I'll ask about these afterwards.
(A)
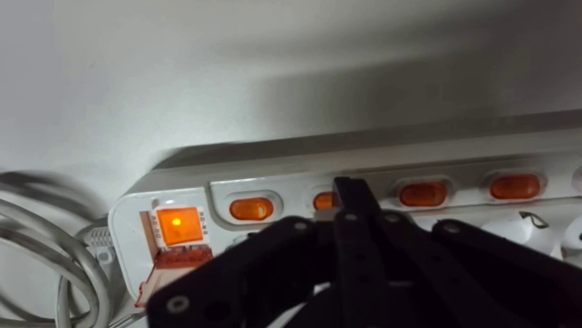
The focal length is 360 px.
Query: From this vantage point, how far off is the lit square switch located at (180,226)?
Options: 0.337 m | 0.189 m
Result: 0.189 m
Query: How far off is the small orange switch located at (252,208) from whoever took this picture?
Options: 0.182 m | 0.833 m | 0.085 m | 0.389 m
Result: 0.182 m
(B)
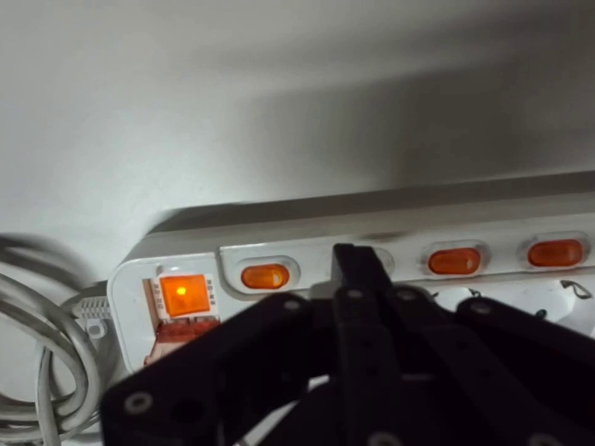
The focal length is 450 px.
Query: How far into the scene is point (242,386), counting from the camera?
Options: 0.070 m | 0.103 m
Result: 0.103 m
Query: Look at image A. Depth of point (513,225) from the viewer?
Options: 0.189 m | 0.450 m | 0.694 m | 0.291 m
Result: 0.189 m
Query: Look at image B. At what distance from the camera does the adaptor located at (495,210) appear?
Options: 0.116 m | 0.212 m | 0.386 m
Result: 0.212 m
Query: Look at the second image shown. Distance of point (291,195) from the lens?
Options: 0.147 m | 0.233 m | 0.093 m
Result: 0.233 m
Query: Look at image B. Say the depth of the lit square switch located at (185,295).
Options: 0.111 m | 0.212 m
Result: 0.212 m
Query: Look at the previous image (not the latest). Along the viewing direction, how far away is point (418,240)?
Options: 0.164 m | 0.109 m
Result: 0.109 m
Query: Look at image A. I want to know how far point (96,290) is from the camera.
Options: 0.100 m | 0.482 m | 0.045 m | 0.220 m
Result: 0.220 m
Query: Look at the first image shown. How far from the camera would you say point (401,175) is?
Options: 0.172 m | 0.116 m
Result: 0.172 m
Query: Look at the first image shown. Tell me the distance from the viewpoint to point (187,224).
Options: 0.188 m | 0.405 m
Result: 0.188 m
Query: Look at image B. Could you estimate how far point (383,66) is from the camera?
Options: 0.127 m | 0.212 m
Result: 0.212 m
